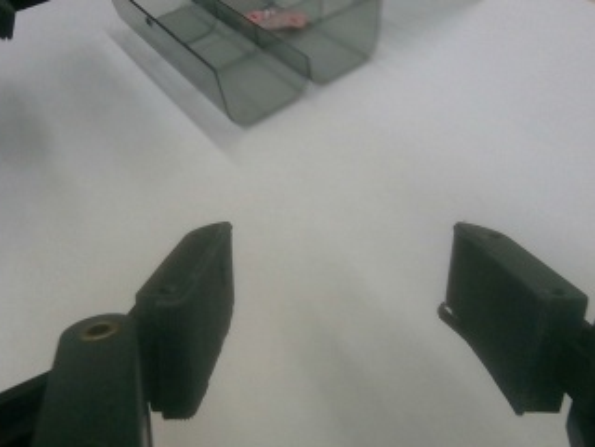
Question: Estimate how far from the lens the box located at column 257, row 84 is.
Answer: approx. 240 millimetres

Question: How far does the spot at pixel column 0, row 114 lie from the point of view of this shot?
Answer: approx. 294 millimetres

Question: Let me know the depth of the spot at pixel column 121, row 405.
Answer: approx. 51 millimetres

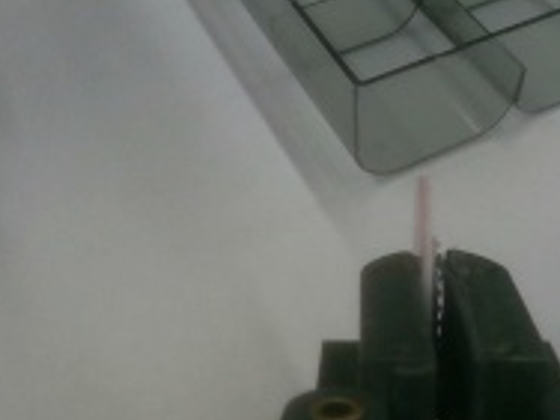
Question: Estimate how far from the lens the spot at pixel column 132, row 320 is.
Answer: approx. 191 millimetres

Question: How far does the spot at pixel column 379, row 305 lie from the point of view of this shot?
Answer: approx. 86 millimetres

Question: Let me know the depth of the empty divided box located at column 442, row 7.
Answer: approx. 236 millimetres

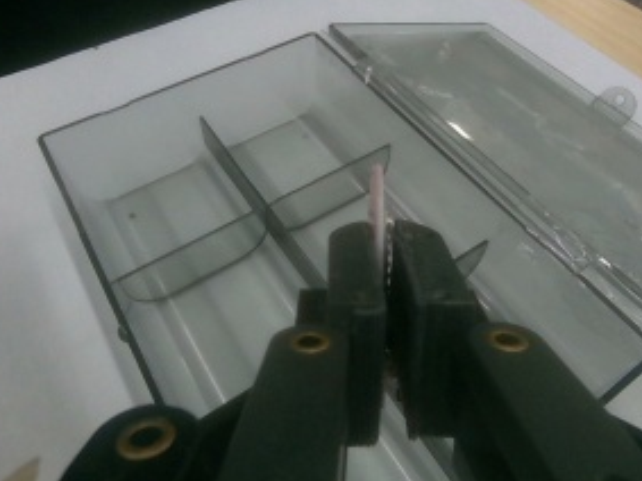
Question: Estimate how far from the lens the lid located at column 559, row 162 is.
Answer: approx. 232 millimetres

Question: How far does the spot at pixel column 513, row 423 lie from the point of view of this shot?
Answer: approx. 56 millimetres

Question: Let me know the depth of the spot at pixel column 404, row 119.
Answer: approx. 192 millimetres

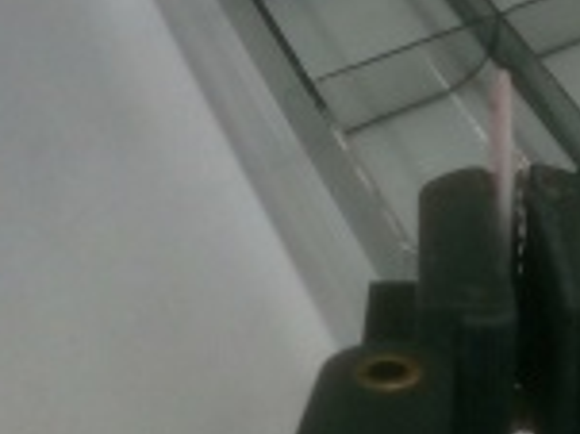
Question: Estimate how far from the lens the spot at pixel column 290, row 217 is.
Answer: approx. 216 millimetres

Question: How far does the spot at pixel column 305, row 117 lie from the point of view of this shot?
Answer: approx. 192 millimetres

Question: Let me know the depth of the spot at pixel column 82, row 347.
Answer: approx. 202 millimetres

